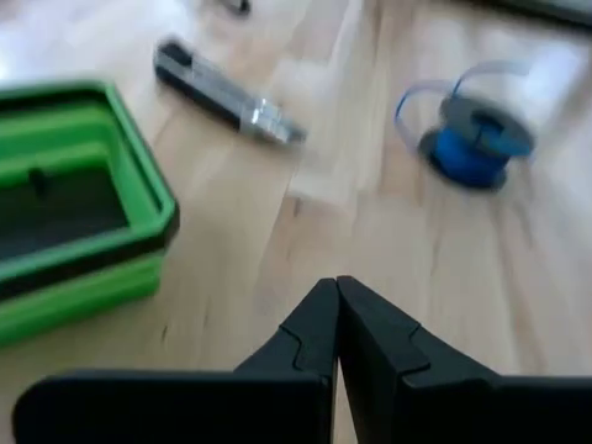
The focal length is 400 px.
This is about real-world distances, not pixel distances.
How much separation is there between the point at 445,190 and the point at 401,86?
0.132 metres

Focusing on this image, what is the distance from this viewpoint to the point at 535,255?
0.778ft

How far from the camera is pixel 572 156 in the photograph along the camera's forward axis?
325mm

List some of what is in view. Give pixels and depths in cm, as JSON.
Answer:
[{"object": "small dark spool", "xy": [475, 133], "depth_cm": 25.7}, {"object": "green box", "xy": [21, 234], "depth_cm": 18.1}]

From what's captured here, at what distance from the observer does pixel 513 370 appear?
7.21 inches

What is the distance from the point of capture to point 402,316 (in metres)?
0.079

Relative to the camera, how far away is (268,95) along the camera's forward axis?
1.000ft

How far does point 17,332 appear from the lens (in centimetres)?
14.9

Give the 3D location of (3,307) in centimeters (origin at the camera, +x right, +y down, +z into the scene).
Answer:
(-9.7, 2.8, 13.0)

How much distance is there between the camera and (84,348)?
0.157m

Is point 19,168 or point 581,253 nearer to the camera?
point 19,168

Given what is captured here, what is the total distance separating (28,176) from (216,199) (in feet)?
0.309

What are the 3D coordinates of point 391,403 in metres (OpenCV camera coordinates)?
(0.015, 0.028, 0.061)

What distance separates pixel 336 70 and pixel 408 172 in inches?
5.26

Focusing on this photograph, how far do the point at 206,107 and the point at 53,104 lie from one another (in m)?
0.100

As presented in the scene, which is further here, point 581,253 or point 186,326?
point 581,253

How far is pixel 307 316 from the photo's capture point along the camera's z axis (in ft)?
0.258

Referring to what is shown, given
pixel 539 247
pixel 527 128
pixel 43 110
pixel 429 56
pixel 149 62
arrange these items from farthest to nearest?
1. pixel 429 56
2. pixel 149 62
3. pixel 527 128
4. pixel 539 247
5. pixel 43 110
